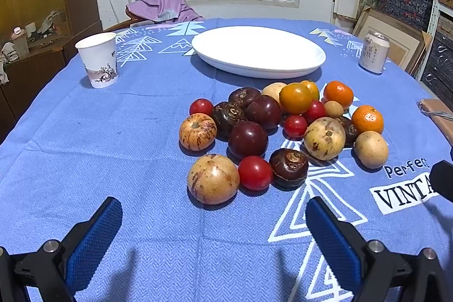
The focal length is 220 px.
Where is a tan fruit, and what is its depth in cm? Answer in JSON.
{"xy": [324, 139], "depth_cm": 20.1}
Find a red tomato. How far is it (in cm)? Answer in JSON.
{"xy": [255, 174], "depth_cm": 18.5}
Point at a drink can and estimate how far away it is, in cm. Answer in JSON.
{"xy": [376, 44], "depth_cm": 36.0}
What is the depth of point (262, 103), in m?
0.242
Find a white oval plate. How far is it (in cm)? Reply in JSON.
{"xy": [247, 51], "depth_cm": 43.6}
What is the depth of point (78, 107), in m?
0.299
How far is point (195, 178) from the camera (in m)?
0.176
